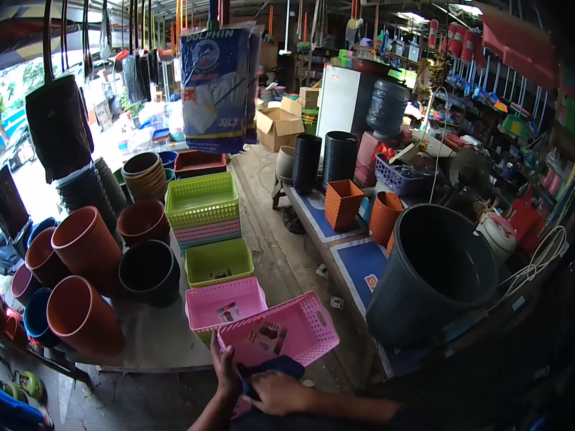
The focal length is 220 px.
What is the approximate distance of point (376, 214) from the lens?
1252mm

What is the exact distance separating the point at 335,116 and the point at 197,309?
1.72 m

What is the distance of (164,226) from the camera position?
3.661ft

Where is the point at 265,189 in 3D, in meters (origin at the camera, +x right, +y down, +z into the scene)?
(-0.262, -0.317, 2.638)

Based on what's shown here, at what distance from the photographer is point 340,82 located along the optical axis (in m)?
1.50

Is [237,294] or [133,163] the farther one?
[133,163]

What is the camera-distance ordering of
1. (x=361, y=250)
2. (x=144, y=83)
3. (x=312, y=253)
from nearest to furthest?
(x=144, y=83)
(x=361, y=250)
(x=312, y=253)

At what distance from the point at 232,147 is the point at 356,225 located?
121.6cm

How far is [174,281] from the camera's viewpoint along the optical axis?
0.98m

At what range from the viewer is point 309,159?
163.4 cm

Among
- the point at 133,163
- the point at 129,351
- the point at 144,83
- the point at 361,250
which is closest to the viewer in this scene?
the point at 129,351

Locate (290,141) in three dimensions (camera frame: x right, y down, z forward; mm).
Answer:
(56, -1130, 3239)

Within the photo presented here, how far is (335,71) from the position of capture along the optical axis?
151.1 centimetres

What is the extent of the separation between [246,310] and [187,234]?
1.248 ft

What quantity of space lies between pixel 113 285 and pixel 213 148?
102.5 cm

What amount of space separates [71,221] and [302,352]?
3.653 feet

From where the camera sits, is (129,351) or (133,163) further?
(133,163)

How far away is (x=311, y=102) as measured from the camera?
9.607ft

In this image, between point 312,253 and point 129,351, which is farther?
point 312,253

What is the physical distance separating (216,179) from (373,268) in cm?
104.4

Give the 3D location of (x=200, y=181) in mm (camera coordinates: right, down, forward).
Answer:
(-376, -149, 902)

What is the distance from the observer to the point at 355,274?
4.166 feet

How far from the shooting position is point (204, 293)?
75.0 centimetres
